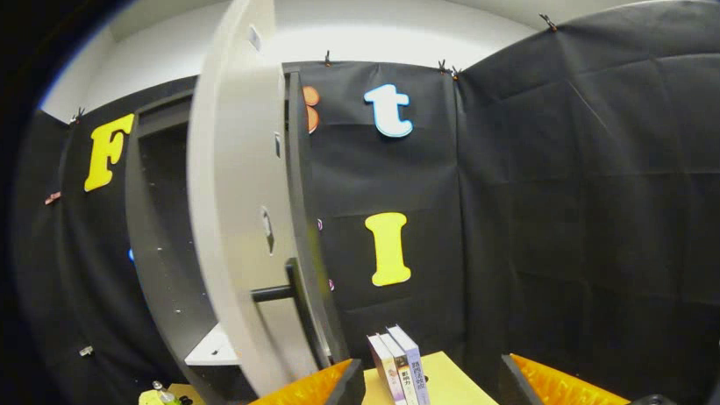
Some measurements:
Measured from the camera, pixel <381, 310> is 96.6 cm away.
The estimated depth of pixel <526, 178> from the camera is 76.2 cm.
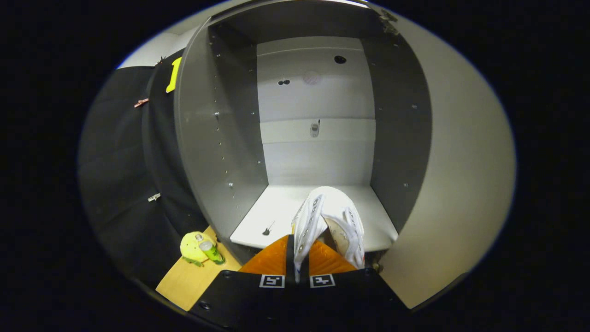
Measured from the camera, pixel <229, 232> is 26.1 cm away.
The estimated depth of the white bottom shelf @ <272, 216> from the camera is 33.7 cm.
